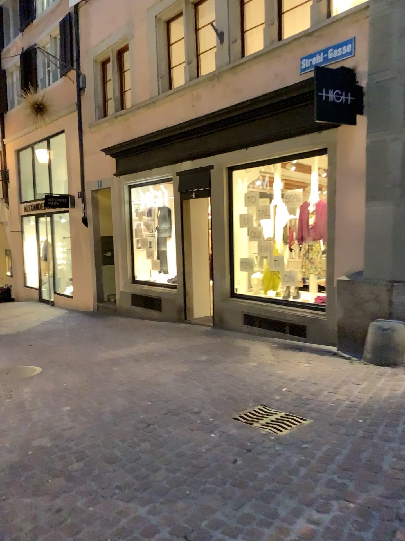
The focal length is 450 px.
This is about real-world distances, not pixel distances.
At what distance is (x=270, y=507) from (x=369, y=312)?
2962 mm

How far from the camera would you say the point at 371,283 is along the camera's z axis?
187 inches

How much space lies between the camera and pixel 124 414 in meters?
3.69

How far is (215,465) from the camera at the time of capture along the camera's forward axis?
2.68 metres

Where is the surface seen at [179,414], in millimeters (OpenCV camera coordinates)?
(-179, 1199, 3598)

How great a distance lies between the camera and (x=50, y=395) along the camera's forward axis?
4312 millimetres

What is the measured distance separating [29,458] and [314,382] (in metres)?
2.47

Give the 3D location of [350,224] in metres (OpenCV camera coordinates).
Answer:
(1.63, -0.44, 4.92)

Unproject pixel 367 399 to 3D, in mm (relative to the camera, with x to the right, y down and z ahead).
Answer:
(1342, 1092, 3637)

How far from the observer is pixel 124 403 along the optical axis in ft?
13.0

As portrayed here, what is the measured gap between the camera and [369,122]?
471 centimetres

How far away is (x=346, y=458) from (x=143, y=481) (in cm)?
120

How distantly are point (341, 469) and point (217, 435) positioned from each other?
892mm

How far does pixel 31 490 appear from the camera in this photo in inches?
98.3

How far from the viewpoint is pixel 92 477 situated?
8.54ft

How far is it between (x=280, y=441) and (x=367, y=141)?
10.8 feet

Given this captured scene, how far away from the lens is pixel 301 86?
4.95 metres
